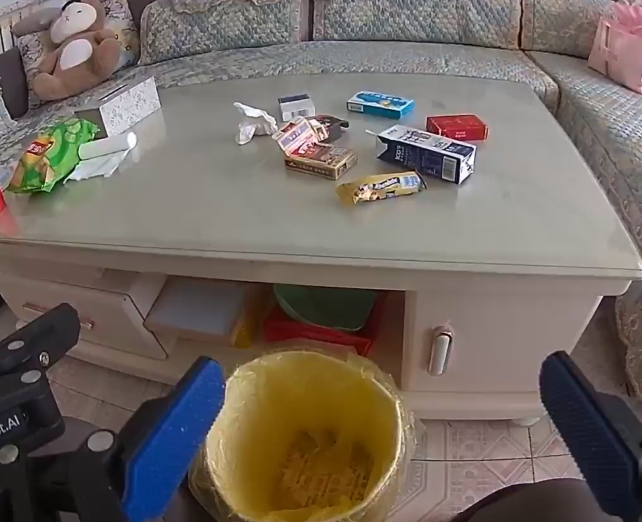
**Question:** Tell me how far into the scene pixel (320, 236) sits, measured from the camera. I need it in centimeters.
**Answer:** 43.1 centimeters

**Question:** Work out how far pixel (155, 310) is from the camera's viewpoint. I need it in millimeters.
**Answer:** 706 millimeters

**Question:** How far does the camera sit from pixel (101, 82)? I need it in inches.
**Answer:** 61.8 inches

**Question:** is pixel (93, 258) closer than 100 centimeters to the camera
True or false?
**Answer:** true

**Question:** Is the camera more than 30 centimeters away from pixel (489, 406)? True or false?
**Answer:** true

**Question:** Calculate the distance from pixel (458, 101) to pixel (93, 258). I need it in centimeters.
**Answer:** 71.9 centimeters

